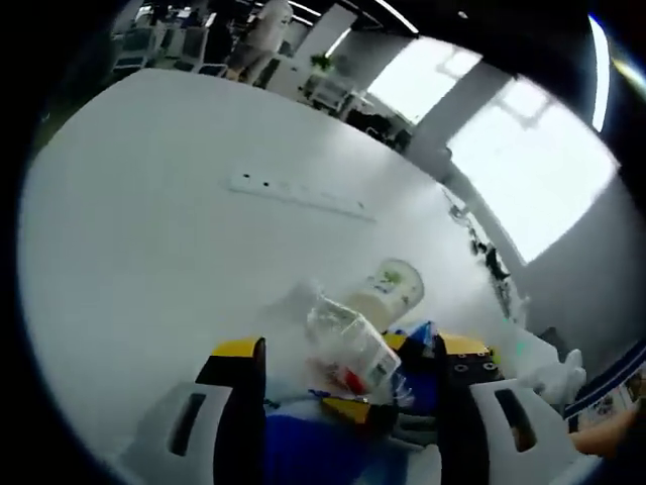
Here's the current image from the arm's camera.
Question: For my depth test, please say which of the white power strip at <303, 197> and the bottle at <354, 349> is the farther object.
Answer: The white power strip.

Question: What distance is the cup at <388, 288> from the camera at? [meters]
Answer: Approx. 0.229 meters.

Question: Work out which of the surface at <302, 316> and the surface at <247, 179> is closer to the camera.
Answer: The surface at <302, 316>.

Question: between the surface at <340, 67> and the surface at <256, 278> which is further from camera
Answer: The surface at <340, 67>.

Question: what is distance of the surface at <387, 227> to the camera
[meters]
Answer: Approx. 0.437 meters.

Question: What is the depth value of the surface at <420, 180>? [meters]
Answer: Approx. 0.957 meters.

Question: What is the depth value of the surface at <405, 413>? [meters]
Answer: Approx. 0.130 meters.

